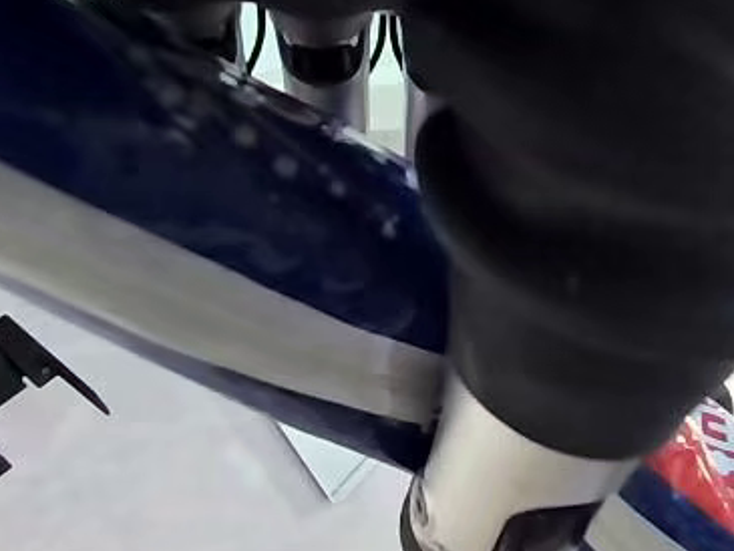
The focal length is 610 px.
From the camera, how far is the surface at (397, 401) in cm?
10.3
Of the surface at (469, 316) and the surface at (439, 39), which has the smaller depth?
surface at (439, 39)
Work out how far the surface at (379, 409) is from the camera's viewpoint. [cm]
10.4
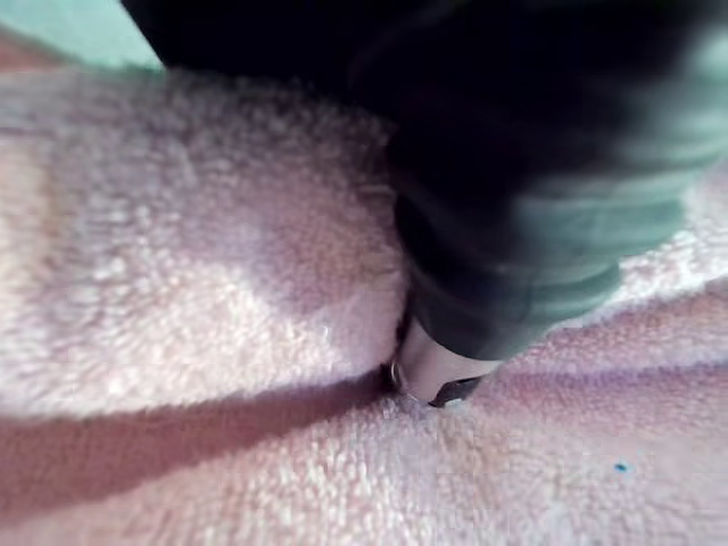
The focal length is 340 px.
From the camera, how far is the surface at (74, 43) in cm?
16.4
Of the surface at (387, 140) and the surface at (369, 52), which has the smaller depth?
surface at (369, 52)
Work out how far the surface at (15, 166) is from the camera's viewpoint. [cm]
9.6
